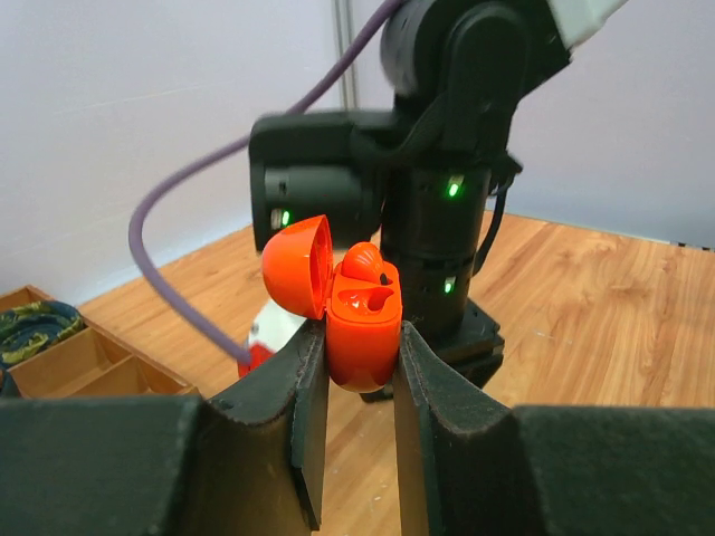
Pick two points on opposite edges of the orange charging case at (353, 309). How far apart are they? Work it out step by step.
Physical size ≈ 4.7 cm
Edges: (291, 225), (395, 365)
Size in the image = √((395 − 291)² + (365 − 225)²) = 174 px
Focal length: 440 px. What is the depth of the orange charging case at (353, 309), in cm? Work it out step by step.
Depth = focal length × physical size ÷ size in the image = 440 × 4.7 ÷ 174 = 11.9 cm
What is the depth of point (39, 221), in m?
0.552
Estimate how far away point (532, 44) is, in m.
0.183
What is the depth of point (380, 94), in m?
0.904
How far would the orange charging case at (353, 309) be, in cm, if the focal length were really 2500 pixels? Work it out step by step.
Depth = focal length × physical size ÷ size in the image = 2500 × 4.7 ÷ 174 = 67.5 cm
